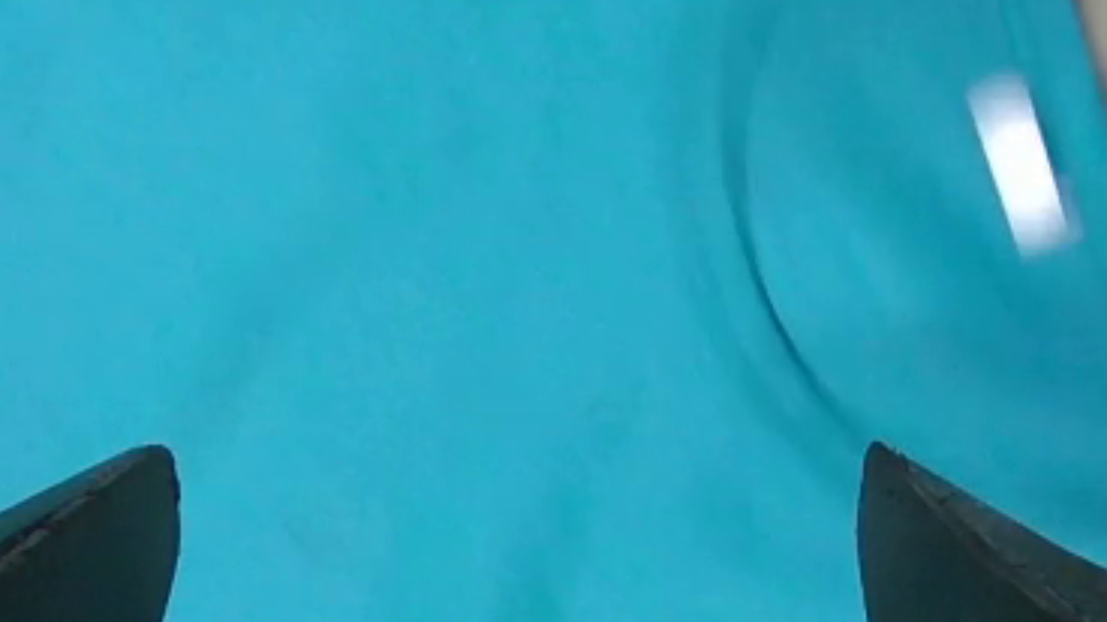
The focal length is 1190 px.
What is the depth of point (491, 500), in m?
0.303
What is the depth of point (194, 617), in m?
0.341
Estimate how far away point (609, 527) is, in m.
0.293
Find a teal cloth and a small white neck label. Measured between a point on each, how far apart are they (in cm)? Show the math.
Teal cloth: at (392, 70), depth ≈ 29.7 cm
Small white neck label: at (1042, 217), depth ≈ 25.0 cm
Offset in the image plane ≈ 15.0 cm
Depth offset = 29.7 - 25.0 = 4.7 cm
Straight-line distance = √(offset in the image plane² + depth offset²) = √(15.0² + 4.7²) = 15.7 cm
